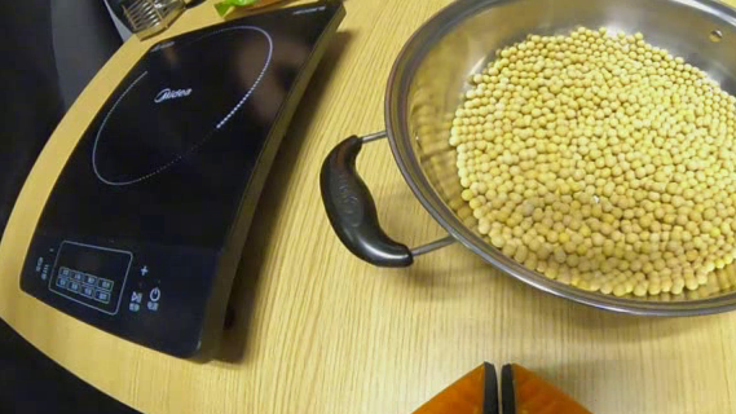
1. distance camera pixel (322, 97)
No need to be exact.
roughly 33 cm
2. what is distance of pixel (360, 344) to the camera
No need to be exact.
roughly 21 cm
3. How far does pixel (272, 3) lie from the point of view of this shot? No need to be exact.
roughly 45 cm
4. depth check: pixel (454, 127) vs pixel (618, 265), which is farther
pixel (454, 127)
